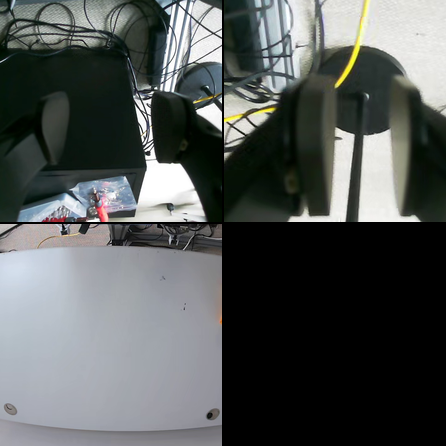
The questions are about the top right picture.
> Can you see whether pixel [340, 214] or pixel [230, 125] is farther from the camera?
Pixel [340, 214].
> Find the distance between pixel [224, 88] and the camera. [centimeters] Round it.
70 cm.
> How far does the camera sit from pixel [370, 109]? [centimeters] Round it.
70 cm.
